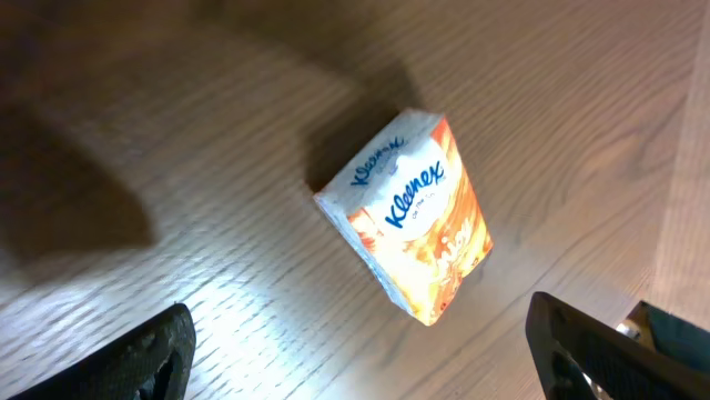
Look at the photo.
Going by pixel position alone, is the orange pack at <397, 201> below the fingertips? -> No.
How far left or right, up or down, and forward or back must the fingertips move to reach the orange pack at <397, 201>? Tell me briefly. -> Go 14 millimeters to the right, 24 millimeters up and 30 millimeters forward.
